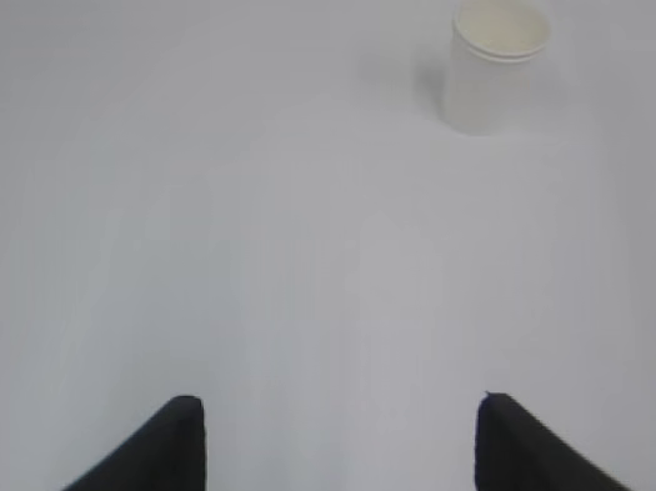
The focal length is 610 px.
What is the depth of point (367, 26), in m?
0.583
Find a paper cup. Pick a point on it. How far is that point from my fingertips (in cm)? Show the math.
Where the fingertips would meet: at (341, 441), depth ≈ 12.0 cm
Paper cup: at (497, 34), depth ≈ 46.2 cm
Ahead = object depth - fingertip depth = 46.2 - 12.0 = 34.2 cm
Right of the fingertips ≈ 12.3 cm
Down from the fingertips ≈ -21.5 cm
Total distance = sqrt(ahead^2 + right^2 + down^2) = sqrt(34.2^2 + 12.3^2 + (-21.5)^2) = 42.2 cm
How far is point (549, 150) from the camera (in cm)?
50.9
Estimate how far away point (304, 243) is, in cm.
43.9
